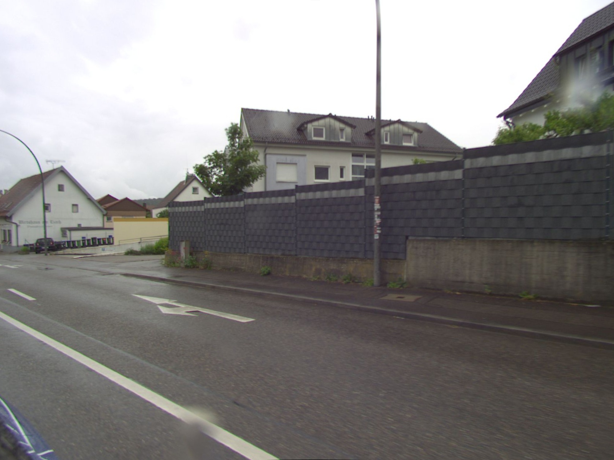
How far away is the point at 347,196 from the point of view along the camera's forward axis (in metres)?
10.1

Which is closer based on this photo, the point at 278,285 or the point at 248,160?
the point at 278,285

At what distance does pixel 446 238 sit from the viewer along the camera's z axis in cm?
823

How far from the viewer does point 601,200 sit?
251 inches

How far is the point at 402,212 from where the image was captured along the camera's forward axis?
29.5ft

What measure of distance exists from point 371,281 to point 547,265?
3.84 metres

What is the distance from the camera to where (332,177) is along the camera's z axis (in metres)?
26.9

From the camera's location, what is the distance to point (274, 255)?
39.7 feet

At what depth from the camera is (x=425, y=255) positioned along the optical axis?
8.45 m

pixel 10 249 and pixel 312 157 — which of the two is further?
pixel 10 249

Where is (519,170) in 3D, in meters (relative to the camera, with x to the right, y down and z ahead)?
(4.07, -1.11, 7.21)

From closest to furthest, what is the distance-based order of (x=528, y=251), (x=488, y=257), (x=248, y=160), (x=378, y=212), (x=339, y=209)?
(x=528, y=251) → (x=488, y=257) → (x=378, y=212) → (x=339, y=209) → (x=248, y=160)

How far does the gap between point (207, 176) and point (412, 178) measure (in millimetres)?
10757

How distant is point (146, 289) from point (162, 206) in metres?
58.9

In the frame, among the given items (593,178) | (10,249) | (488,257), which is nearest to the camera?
(593,178)

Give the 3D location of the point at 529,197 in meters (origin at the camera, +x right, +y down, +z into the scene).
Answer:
(4.20, -0.59, 7.10)

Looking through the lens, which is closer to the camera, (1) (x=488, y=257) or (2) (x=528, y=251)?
(2) (x=528, y=251)

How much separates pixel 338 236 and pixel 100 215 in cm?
5225

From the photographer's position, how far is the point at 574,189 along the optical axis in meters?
6.58

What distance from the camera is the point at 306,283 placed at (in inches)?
415

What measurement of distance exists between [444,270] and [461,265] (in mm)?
386

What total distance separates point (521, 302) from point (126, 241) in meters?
36.8

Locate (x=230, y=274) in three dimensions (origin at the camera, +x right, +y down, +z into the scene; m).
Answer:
(-2.63, 1.49, 13.22)
